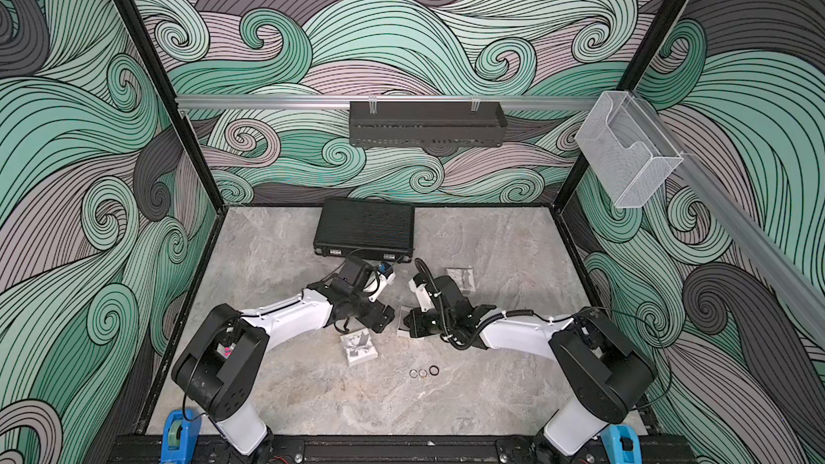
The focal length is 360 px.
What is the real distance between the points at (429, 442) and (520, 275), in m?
0.54
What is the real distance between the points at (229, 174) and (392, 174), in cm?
54.2
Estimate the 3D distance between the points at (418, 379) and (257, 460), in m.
0.39
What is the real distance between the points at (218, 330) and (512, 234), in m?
0.96
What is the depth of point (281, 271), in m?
1.06
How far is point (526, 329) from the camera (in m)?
0.56
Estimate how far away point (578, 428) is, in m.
0.57
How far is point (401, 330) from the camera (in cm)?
91.0
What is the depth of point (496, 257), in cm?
109.9
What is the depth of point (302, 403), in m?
0.83
